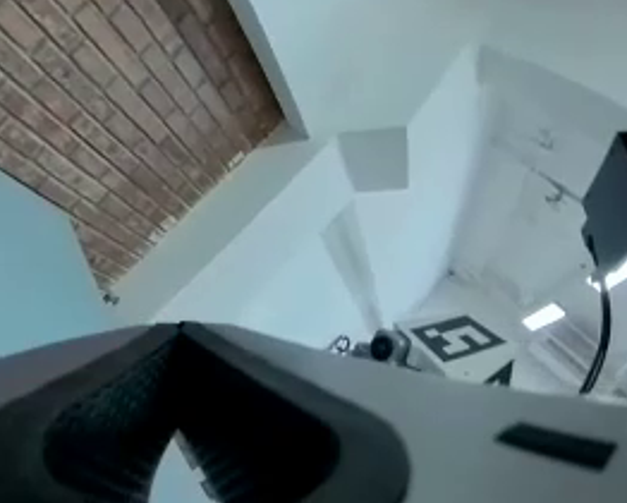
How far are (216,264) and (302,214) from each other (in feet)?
1.14

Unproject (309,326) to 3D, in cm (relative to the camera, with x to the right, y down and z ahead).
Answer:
(-1.8, 59.7, 302.9)

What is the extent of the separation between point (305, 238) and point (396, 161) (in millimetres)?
419

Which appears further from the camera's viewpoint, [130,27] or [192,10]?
[192,10]

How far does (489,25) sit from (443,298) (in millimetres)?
5367

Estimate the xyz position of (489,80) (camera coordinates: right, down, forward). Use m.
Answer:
(0.732, -0.618, 1.363)

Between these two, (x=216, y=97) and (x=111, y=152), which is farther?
(x=216, y=97)

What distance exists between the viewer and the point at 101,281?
1037 mm

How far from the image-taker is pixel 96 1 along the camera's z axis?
1.623 feet

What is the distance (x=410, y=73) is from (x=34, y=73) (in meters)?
1.07

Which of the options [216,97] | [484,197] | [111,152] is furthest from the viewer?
[484,197]

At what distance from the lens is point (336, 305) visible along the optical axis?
3.16 meters

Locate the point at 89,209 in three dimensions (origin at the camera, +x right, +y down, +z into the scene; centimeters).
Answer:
(-57.5, -8.8, 82.1)

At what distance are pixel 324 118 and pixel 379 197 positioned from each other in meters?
0.81

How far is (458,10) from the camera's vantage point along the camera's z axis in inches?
46.03

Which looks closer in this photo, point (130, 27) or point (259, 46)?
point (130, 27)

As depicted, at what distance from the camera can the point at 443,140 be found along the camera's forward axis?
143.0 centimetres

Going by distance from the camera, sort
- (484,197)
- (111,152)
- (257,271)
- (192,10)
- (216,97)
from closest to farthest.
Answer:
(192,10) → (111,152) → (216,97) → (257,271) → (484,197)

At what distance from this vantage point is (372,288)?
9.794ft

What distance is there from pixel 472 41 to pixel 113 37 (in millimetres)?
1157

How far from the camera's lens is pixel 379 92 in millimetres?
1107

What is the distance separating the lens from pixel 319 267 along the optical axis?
7.598 feet

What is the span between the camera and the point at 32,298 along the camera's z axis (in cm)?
44.4
